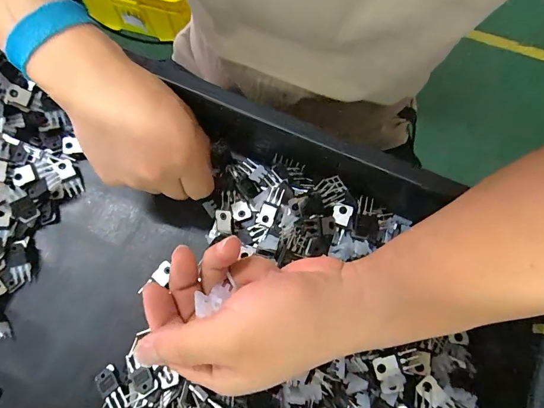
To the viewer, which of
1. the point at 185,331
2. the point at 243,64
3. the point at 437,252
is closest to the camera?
the point at 185,331

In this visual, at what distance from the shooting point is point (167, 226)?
31.7 centimetres

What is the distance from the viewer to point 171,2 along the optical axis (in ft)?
3.96

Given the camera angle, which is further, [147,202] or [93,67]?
[147,202]

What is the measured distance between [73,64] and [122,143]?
59 mm

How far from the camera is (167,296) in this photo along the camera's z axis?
222 millimetres

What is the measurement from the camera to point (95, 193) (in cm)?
33.1

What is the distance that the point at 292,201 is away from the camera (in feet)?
0.96

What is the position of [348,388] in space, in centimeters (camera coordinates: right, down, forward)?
(5.5, 13.2, 25.5)

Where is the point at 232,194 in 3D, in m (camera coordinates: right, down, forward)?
(-0.036, -0.008, 0.321)

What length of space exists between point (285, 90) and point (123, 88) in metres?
0.18

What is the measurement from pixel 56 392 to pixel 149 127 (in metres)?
0.22

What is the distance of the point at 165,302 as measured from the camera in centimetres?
22.0

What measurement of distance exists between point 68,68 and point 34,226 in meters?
0.16

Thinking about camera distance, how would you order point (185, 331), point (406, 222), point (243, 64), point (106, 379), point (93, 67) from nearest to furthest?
1. point (185, 331)
2. point (93, 67)
3. point (106, 379)
4. point (406, 222)
5. point (243, 64)

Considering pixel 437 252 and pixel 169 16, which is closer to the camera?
pixel 437 252

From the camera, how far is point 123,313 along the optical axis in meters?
0.29

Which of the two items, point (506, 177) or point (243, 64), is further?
point (243, 64)

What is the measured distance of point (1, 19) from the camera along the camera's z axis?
23.2 cm

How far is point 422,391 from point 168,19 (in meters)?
1.31

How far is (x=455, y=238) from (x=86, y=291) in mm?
285

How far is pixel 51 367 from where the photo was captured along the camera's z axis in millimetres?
282

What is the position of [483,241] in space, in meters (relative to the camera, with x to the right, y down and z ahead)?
(0.123, 0.022, 0.206)
